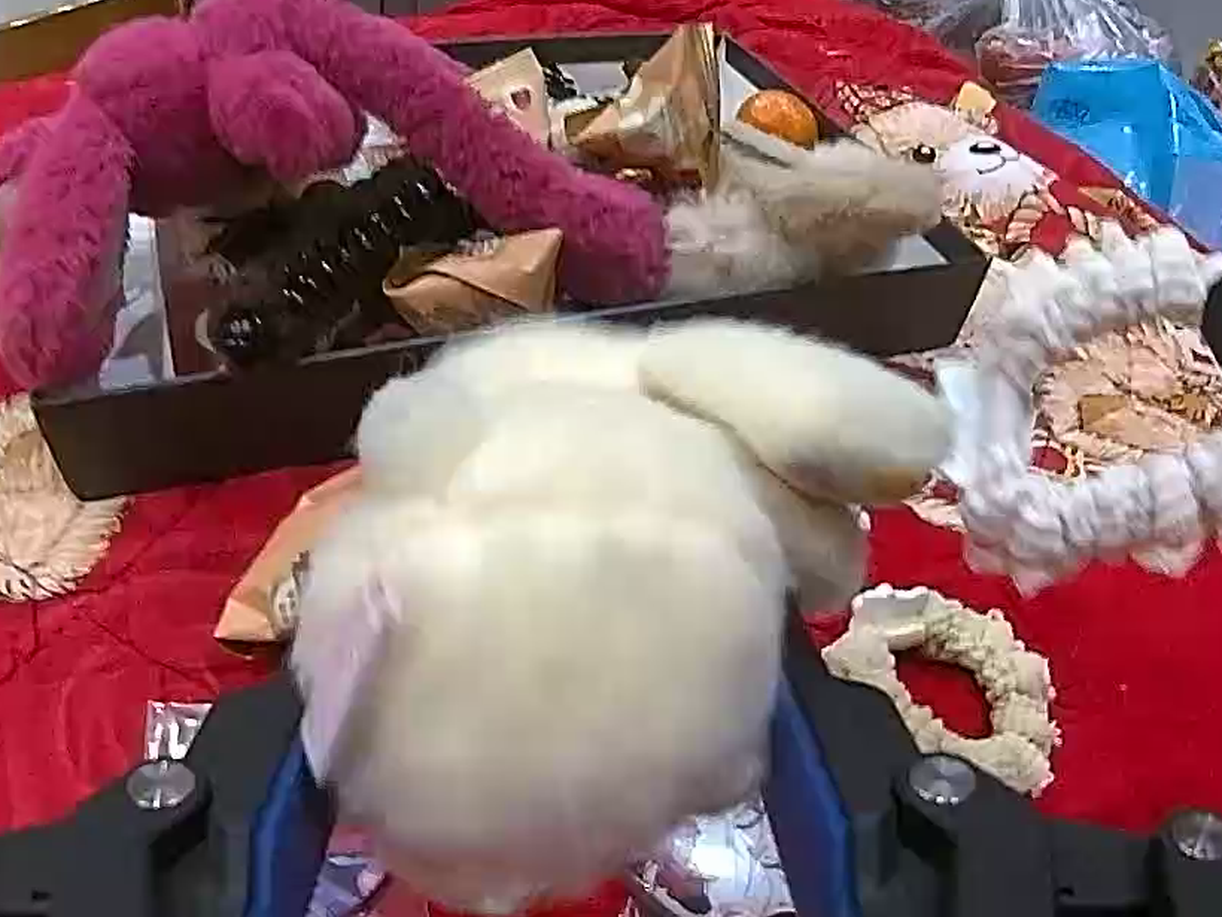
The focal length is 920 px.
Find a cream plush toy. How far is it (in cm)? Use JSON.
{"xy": [562, 562], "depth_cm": 8.0}
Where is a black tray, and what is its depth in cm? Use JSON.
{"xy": [219, 421], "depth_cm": 23.0}
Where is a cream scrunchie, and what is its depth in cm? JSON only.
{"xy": [964, 667], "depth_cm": 21.2}
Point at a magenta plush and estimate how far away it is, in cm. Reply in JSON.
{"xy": [219, 115], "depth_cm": 22.4}
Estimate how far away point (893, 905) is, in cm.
6.5
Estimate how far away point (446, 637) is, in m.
0.079
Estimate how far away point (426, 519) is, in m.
0.086
